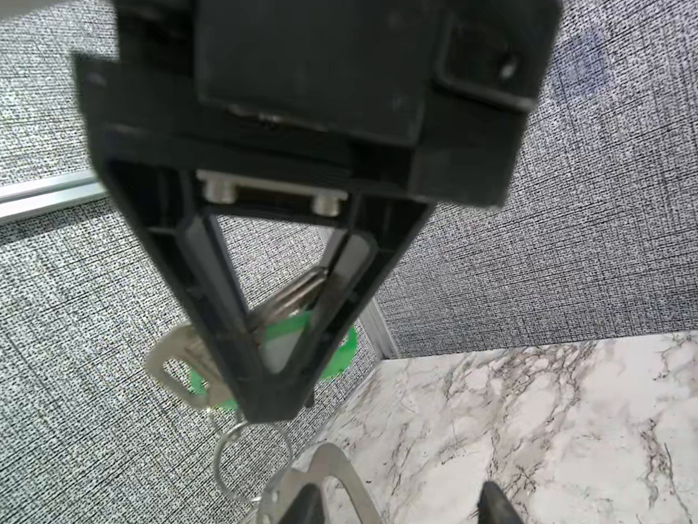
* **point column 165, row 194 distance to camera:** 7.5 cm
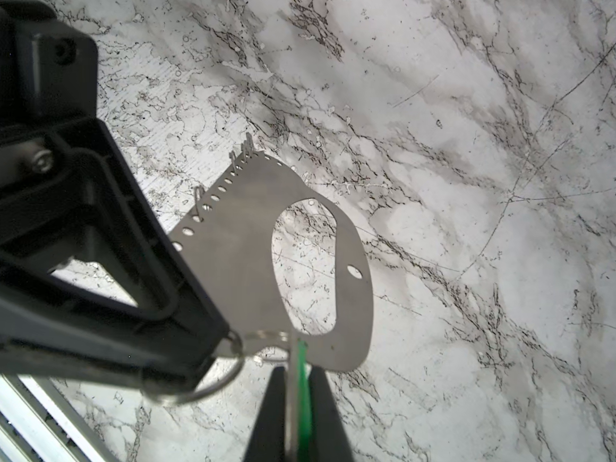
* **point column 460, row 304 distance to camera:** 36.3 cm
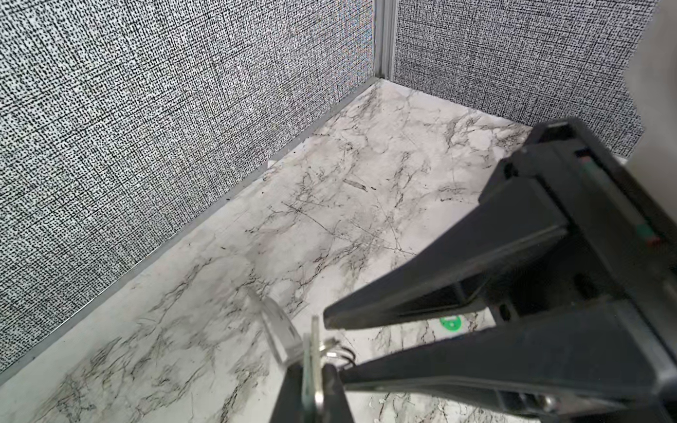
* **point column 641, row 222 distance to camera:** 10.3 cm
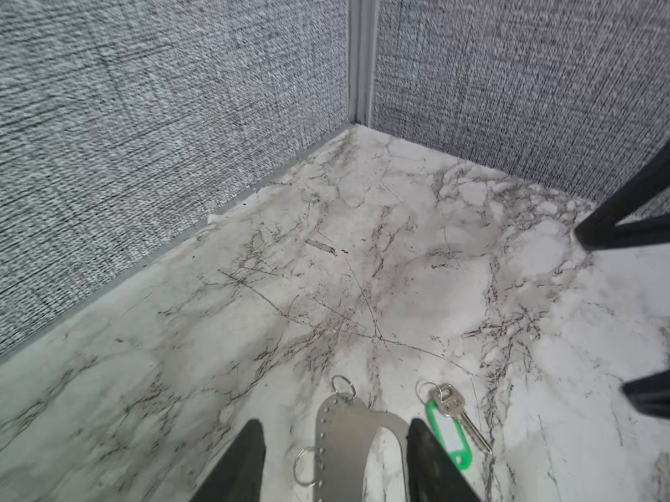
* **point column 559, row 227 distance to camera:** 39.5 cm
